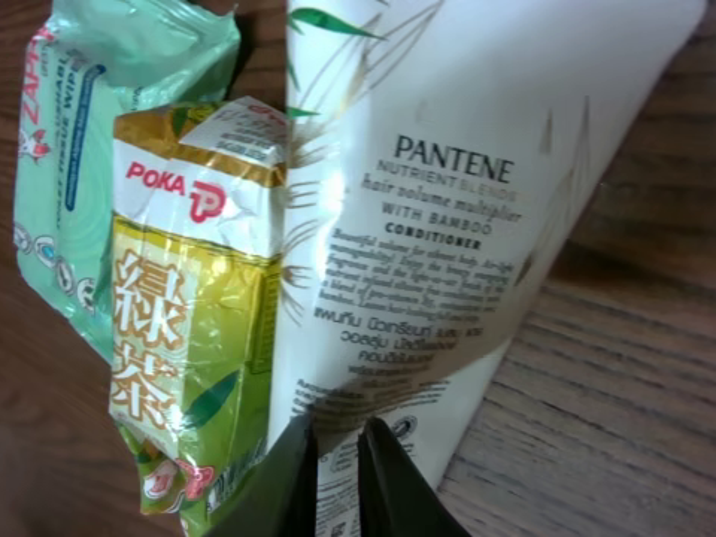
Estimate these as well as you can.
Estimate depth: pixel (645,191). Reply in plain English.
105 mm, roughly.

Estimate depth: pixel (251,82). Reply in plain English.
145 mm, roughly.

Estimate depth: pixel (472,85). Reply in plain English.
82 mm, roughly.

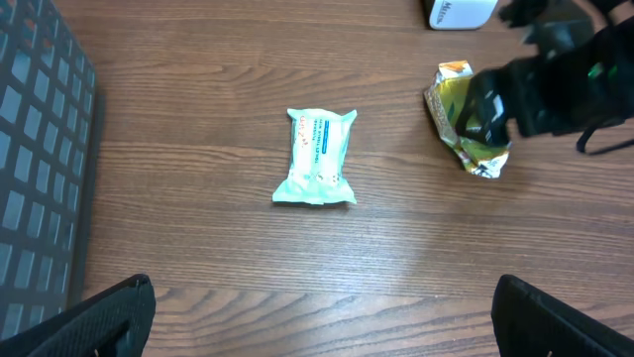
Estimate depth: pixel (425,246). Reply in plain English.
345 mm, roughly.

Estimate depth: pixel (569,163). Reply in plain English.
392 mm, roughly.

Estimate depth: pixel (552,125). Reply in plain English.
256 mm, roughly.

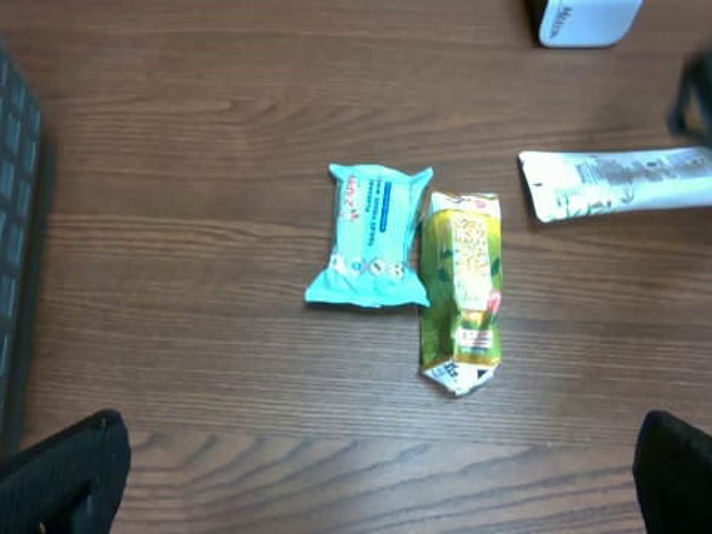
Estimate depth: pixel (697,303). Reply in plain English.
361 mm, roughly.

Estimate depth: pixel (275,61). Reply in plain English.
460 mm, roughly.

Estimate depth: pixel (137,499). Reply in plain English.
309 mm, roughly.

